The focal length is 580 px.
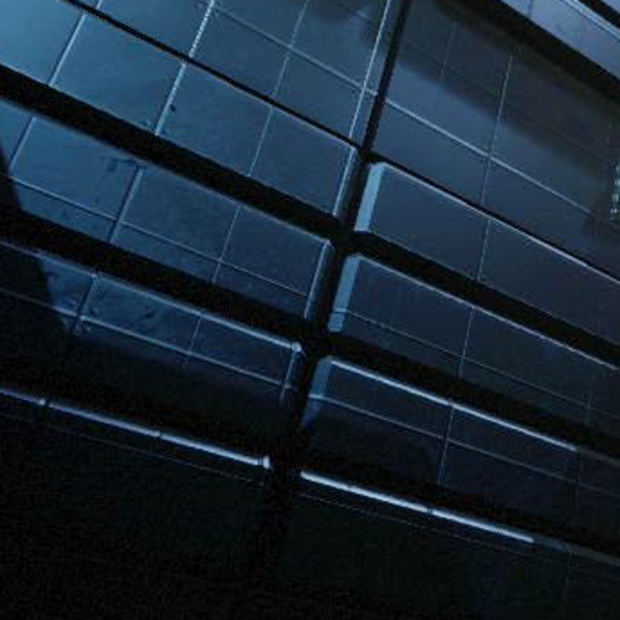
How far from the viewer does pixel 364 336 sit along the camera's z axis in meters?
4.75

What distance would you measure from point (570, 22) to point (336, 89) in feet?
10.4

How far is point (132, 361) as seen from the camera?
161 inches

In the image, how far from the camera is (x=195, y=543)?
155 inches

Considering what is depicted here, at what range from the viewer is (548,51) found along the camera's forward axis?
21.4 feet

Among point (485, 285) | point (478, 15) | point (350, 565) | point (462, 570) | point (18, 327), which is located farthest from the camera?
point (478, 15)

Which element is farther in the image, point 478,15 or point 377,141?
point 478,15

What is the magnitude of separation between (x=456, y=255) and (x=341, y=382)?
1.70 m

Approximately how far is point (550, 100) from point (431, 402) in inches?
155

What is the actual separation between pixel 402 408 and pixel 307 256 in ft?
4.84

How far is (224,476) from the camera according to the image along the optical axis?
13.4 ft

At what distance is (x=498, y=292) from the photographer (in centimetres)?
536

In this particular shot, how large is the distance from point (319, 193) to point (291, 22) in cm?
176

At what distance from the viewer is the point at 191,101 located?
472 centimetres

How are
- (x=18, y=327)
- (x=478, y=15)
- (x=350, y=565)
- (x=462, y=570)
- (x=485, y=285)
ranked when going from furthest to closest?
(x=478, y=15), (x=485, y=285), (x=462, y=570), (x=350, y=565), (x=18, y=327)

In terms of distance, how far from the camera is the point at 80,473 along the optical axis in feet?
12.5

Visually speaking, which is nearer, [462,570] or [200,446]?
[200,446]

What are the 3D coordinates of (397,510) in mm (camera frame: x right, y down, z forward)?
(703, 1618, 4479)

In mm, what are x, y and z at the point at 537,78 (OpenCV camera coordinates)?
(2569, -2579, 6505)

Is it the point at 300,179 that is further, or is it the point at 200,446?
the point at 300,179

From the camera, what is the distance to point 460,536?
4.62 m

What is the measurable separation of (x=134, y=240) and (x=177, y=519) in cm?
200

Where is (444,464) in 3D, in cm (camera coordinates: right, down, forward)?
(114, 131, 472)
